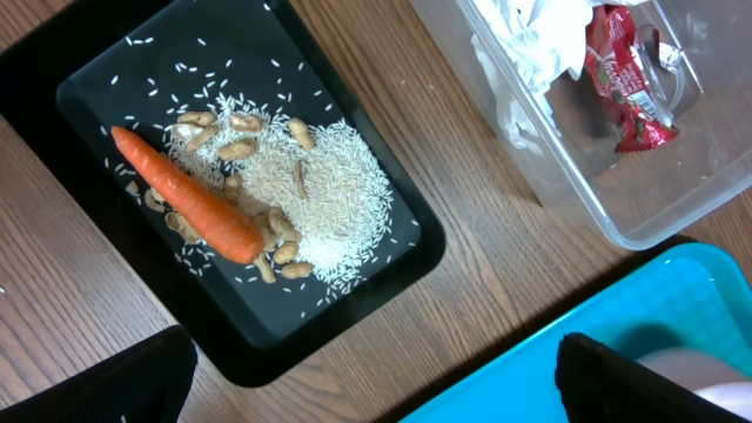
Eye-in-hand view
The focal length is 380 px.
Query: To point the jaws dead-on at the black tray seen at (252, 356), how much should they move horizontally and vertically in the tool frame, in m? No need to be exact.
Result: Left 0.10m and down 0.16m
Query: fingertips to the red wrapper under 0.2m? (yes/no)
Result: No
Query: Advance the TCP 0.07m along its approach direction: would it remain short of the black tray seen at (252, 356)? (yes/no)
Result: Yes
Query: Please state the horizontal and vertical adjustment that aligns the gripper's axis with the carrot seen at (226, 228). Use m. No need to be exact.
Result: Left 0.10m and down 0.05m
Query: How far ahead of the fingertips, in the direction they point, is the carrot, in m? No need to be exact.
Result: ~0.16m
